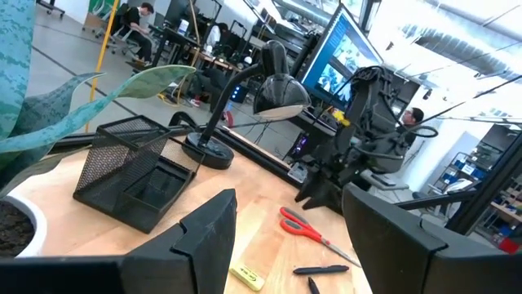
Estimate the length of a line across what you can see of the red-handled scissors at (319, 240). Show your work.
True size ≈ 17.1 cm
Edge pixels: (285, 217), (358, 266)
Size in the image = √((358 - 285)² + (266 - 217)²) = 88 px
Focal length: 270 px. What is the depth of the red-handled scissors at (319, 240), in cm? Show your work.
Depth = focal length × true size / size in the image = 270 × 17.1 / 88 = 52.5 cm
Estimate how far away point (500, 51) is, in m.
3.671
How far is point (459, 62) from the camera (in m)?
4.023
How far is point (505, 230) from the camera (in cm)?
399.8
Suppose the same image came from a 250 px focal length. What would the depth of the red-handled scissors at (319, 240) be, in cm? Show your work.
Depth = focal length × true size / size in the image = 250 × 17.1 / 88 = 48.6 cm
